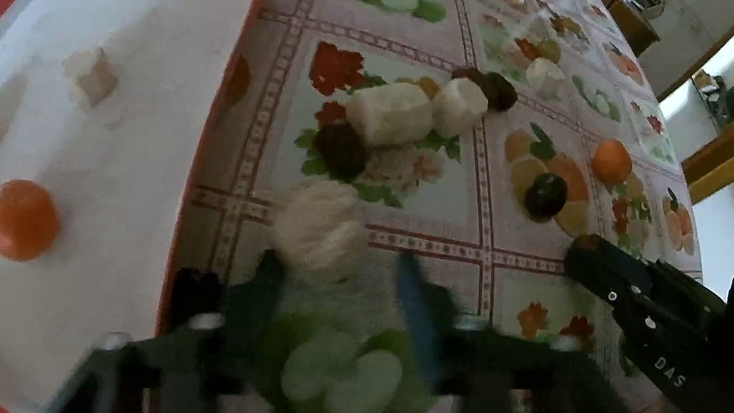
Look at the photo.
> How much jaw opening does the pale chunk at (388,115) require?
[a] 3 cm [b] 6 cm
[a]
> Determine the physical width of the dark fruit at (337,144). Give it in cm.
2 cm.
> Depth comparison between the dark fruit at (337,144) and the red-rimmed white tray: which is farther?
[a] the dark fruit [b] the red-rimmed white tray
[b]
